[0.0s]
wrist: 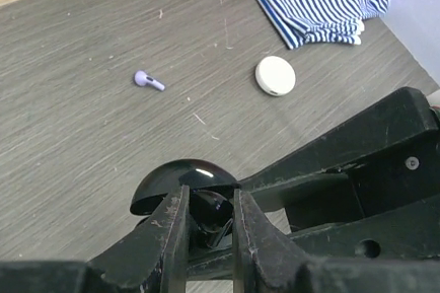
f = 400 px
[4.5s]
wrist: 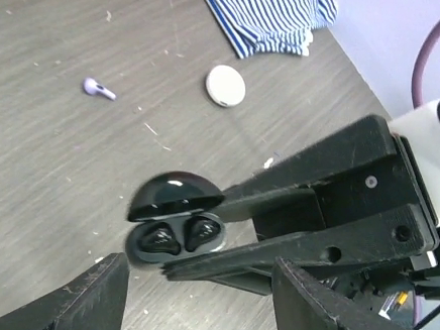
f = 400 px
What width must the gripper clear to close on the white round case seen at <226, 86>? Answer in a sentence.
The white round case seen at <226, 86> measures 2.1 inches across.

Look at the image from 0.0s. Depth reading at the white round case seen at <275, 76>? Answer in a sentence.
The camera is separated from the white round case seen at <275, 76> by 18.3 inches.

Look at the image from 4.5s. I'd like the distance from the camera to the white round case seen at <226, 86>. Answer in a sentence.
The white round case seen at <226, 86> has a depth from the camera of 18.4 inches.

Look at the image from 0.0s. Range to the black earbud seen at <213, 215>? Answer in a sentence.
From where the picture was taken, the black earbud seen at <213, 215> is about 6.1 inches away.

